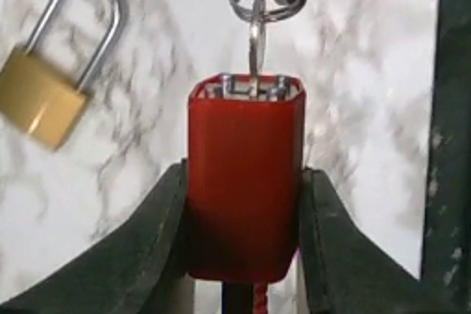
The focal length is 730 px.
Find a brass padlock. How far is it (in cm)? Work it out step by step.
Pixel: (37, 96)
Endpoints: (30, 33), (95, 74)
Size in the image = √((95 - 30)² + (74 - 33)²) = 77 px
Actual size ≈ 4.9 cm
Depth = focal length · actual size / size in the image = 730 · 4.9 / 77 = 46.5 cm
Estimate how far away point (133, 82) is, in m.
0.453
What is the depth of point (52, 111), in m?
0.453
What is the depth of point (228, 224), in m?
0.116
